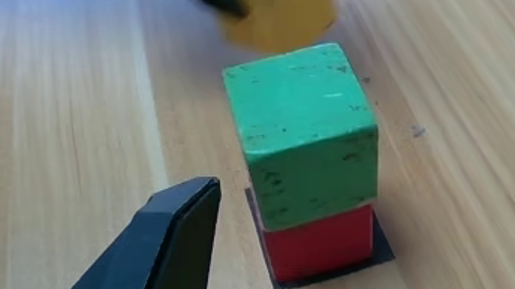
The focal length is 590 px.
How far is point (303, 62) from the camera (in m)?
0.20
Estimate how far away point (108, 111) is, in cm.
29.3
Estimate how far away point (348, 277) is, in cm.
23.1
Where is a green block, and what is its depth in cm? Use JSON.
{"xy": [304, 119], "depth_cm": 17.8}
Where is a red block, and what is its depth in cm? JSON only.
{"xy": [331, 243], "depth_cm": 21.8}
